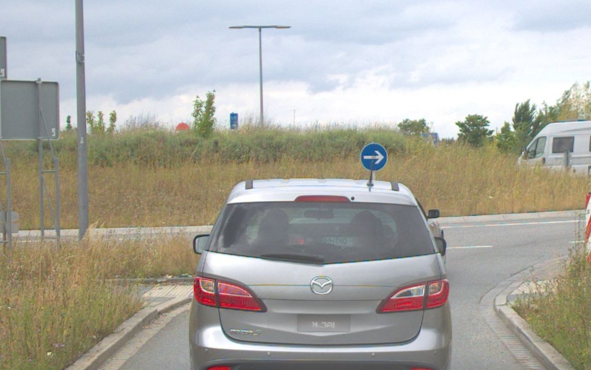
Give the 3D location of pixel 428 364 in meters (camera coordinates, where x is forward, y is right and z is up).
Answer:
(11.40, 0.83, -1.12)

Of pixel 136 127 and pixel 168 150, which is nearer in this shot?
pixel 168 150

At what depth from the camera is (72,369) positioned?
1348 centimetres

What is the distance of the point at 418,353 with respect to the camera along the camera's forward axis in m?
11.4

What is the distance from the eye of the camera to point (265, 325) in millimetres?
11432

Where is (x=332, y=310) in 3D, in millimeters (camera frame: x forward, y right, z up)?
(11393, 229, -777)

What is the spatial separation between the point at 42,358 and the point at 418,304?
3719 mm

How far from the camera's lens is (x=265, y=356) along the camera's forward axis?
1137 centimetres

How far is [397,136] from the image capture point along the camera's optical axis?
4699 centimetres

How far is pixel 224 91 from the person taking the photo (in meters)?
46.8

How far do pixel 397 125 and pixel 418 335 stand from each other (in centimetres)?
3616

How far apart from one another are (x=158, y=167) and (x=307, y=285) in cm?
3129

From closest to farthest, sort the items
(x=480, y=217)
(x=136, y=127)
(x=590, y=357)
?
(x=590, y=357), (x=480, y=217), (x=136, y=127)

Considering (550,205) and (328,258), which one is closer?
(328,258)

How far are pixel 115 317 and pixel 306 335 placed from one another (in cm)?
605

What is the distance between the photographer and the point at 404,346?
448 inches

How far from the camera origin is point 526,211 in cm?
3886

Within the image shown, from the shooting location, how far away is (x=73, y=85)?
92.7ft

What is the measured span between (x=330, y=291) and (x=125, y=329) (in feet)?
19.5

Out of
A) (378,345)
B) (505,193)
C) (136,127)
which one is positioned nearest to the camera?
(378,345)

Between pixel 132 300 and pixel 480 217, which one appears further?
pixel 480 217

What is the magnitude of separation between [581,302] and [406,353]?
416 centimetres

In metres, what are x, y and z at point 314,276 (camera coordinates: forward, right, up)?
(11.39, 0.12, -0.57)
